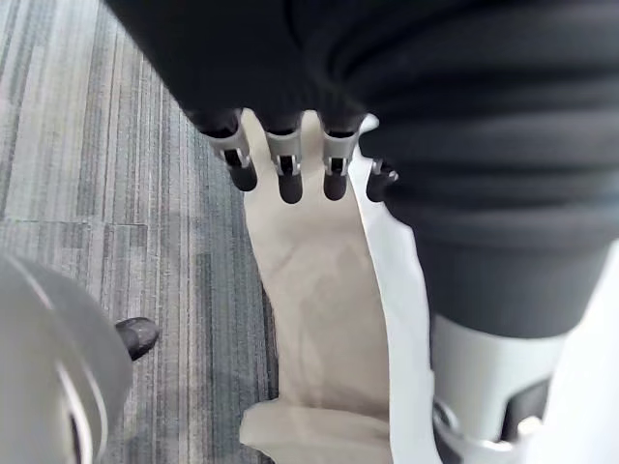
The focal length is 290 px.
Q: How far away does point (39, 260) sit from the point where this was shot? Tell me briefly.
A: Estimated at 43.6 centimeters.
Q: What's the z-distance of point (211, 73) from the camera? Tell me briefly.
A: 6.9 centimeters from the camera.
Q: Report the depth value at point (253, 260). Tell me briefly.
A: Approximately 56.2 centimeters.
